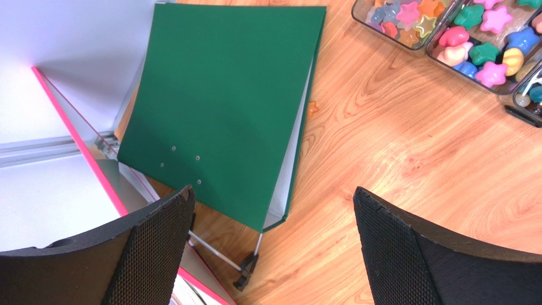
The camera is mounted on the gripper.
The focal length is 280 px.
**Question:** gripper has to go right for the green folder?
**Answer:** no

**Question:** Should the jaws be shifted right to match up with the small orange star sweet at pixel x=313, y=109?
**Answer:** yes

